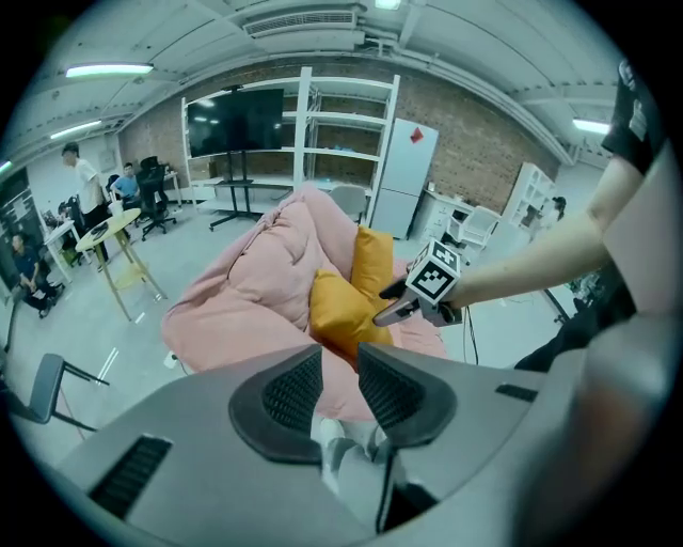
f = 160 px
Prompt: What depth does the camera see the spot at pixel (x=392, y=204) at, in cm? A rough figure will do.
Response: Its depth is about 191 cm.

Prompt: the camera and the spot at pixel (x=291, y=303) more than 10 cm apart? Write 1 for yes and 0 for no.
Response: 1

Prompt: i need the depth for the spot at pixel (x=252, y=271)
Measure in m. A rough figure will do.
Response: I'd estimate 0.23 m.

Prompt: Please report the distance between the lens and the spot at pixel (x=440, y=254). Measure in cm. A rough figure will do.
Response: The depth is 24 cm.

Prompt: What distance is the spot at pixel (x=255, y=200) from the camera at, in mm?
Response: Looks like 2410 mm.

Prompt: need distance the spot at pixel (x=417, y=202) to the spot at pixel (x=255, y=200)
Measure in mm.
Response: Straight line: 2647 mm.

